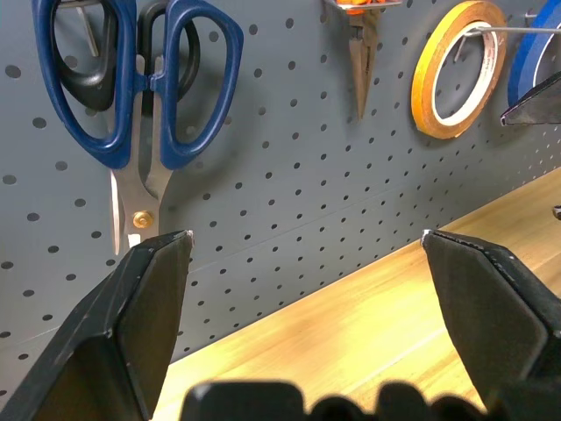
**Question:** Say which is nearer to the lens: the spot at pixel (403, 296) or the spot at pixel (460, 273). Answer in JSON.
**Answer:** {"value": "spot at pixel (460, 273)"}

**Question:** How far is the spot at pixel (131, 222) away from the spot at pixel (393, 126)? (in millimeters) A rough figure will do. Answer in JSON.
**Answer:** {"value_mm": 218}

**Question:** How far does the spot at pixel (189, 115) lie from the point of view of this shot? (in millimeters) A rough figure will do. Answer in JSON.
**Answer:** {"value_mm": 201}

